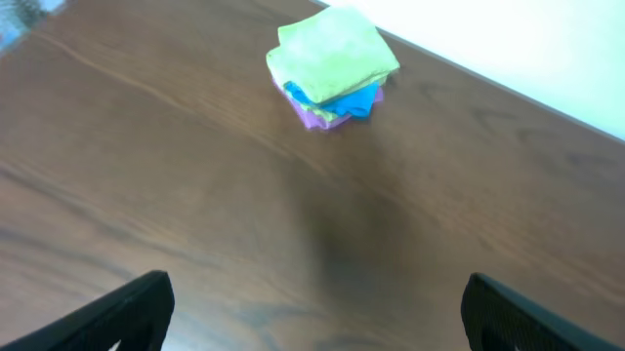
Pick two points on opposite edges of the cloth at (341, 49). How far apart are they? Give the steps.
Actual size ≈ 16.7 cm
Endpoints: (274, 77), (378, 34)
Size in pixels = sqrt((378 - 274)^2 + (77 - 34)^2) = 113 px
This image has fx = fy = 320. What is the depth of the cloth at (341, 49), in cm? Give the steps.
Distance from the camera = focal length * actual size / size in pixels = 320 * 16.7 / 113 = 47.3 cm
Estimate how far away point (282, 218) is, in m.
0.432
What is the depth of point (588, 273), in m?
0.489
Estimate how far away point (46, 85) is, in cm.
44.5
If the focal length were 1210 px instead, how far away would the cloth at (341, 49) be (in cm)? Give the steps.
Distance from the camera = focal length * actual size / size in pixels = 1210 * 16.7 / 113 = 178.8 cm
